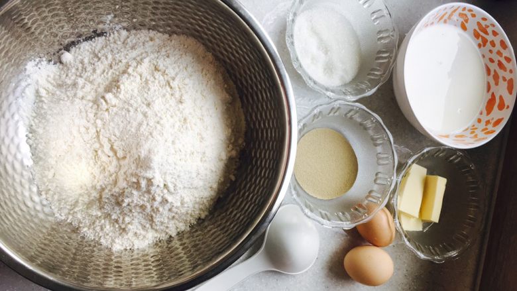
the brown egg at (x=368, y=265) width:
4.6cm
the glass bowl at (x=368, y=165) breadth:
11.9cm
the white ceramic bowl at (x=494, y=74) - width:
13.9cm
